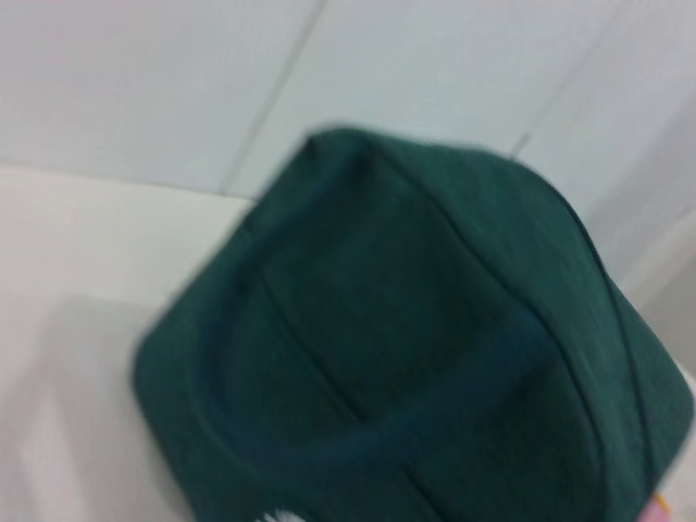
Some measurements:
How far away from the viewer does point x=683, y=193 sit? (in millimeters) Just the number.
1216
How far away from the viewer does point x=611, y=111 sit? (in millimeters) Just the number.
853
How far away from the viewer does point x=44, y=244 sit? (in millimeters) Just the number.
395
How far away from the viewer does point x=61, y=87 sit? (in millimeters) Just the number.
429
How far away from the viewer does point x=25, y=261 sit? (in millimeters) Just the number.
374
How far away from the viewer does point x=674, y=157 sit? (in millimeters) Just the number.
1076
